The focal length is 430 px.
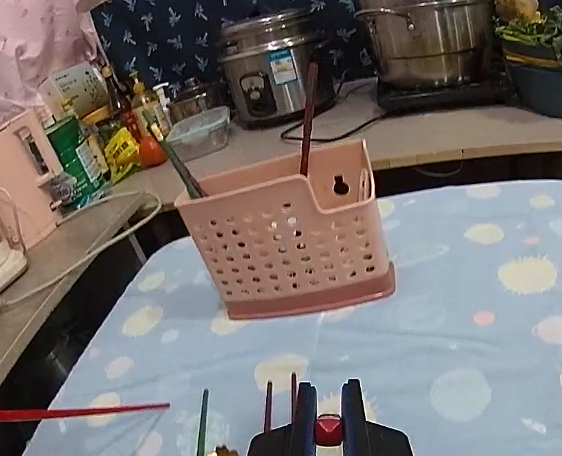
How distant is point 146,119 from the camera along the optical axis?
1113 millimetres

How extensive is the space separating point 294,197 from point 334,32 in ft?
3.024

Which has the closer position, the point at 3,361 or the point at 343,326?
the point at 343,326

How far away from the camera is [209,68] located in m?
1.262

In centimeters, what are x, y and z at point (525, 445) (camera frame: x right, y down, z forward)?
(16.3, 14.3, 22.5)

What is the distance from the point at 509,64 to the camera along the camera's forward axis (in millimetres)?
677

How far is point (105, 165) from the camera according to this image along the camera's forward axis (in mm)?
1078

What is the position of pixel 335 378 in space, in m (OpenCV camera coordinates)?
(0.045, 0.126, 0.341)

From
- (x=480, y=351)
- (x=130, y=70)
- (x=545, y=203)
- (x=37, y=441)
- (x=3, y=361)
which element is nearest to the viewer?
(x=480, y=351)

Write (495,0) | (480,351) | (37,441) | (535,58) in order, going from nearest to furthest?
(480,351), (37,441), (535,58), (495,0)

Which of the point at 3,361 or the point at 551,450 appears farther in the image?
the point at 3,361

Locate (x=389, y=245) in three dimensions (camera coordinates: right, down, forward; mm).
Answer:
(126, 19, 490)

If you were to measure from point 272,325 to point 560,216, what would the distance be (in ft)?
1.195

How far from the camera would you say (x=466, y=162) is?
2.159ft

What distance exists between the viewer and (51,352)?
0.651m

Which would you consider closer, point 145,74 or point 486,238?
point 486,238

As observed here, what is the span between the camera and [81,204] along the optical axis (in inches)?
35.55

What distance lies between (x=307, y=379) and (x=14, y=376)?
575 millimetres

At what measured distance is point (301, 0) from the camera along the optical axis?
1.073m

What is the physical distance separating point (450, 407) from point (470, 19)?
2.381 ft

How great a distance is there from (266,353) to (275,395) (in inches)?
2.19

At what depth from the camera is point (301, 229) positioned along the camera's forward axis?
39.0 cm

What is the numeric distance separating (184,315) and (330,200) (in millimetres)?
225
